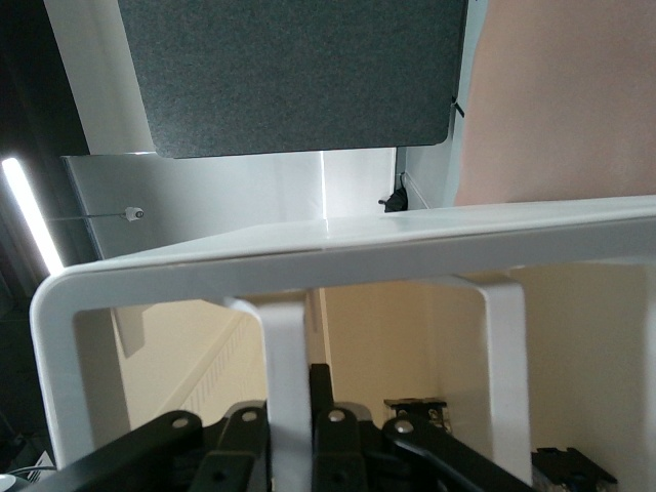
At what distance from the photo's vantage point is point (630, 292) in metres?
0.15

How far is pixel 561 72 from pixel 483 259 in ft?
1.03

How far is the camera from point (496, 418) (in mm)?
127

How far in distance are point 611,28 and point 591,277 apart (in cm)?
21.4

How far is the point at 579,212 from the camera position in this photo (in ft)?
0.41

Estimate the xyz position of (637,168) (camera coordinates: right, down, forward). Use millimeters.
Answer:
(204, -55, 262)

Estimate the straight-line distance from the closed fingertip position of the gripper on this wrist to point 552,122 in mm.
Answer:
330

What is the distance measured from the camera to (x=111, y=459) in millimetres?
98

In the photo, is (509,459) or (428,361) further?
(428,361)

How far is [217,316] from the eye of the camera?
0.27 meters

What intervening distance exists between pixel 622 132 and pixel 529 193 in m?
0.12

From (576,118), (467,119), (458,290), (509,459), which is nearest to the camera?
(509,459)

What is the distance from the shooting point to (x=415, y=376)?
22.7cm

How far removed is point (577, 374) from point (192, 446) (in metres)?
0.18

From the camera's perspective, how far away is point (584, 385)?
0.636 feet

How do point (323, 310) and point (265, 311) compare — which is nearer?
point (265, 311)

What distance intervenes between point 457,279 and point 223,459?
0.08m

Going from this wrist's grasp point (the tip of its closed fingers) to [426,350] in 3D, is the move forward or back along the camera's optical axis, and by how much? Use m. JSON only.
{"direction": "forward", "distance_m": 0.062}

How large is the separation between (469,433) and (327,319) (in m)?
0.10

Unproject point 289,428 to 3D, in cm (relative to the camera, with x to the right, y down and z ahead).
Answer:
(-1.2, 5.1, 11.4)

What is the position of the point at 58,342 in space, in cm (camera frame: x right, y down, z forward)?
(-7.6, 2.6, 11.0)

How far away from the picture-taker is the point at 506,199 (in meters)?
0.44

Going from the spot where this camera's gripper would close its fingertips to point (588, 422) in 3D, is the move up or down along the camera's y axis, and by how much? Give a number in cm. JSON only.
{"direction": "down", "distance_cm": 2.3}

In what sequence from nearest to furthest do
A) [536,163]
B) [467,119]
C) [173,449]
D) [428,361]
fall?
[173,449] < [428,361] < [536,163] < [467,119]

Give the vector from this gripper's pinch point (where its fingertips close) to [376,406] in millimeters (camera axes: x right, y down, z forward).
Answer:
(37, 28, 66)

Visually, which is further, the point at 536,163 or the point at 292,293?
the point at 536,163

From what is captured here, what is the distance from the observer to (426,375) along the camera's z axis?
225 millimetres
